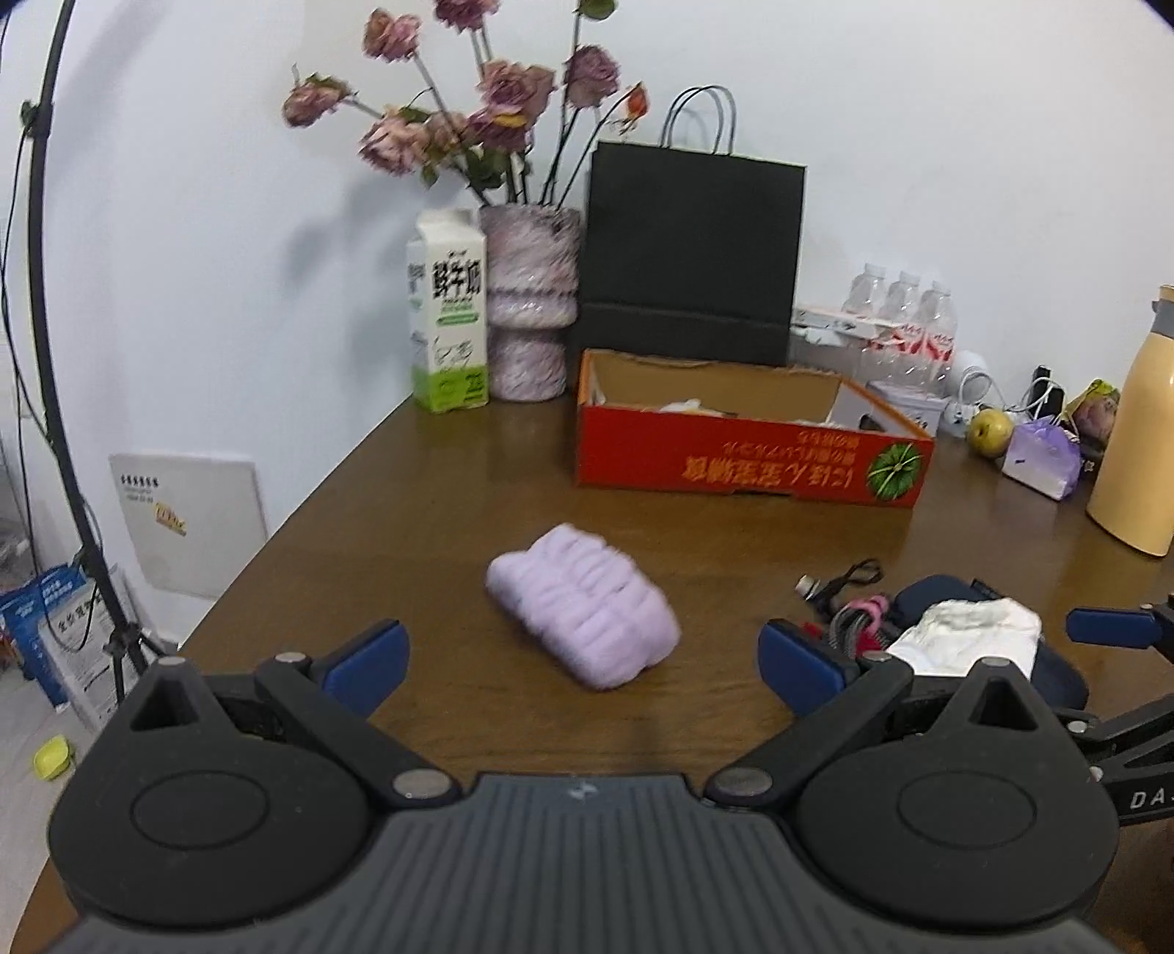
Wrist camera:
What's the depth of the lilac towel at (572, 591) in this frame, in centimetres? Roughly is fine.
Estimated at 26 centimetres.
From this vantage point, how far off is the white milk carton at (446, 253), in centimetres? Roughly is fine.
That's 54 centimetres.
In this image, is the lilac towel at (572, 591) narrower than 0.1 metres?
yes
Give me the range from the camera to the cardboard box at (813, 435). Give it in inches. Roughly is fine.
I'd estimate 17 inches.
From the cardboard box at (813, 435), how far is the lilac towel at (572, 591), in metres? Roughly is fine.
Around 0.27 metres, point to point.
